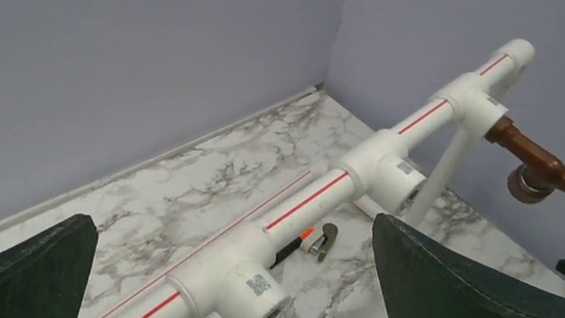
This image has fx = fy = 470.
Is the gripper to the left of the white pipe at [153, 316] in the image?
no
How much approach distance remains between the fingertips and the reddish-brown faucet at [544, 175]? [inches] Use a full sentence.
In the pointing direction, the distance still to close between the jaws and the reddish-brown faucet at [544, 175] is 6.7 inches.
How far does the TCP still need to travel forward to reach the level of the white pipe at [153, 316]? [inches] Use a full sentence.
Counting only the direction the gripper points, the white pipe at [153, 316] is ahead of the jaw tips by 0.7 inches.
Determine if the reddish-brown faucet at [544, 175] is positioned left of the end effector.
no
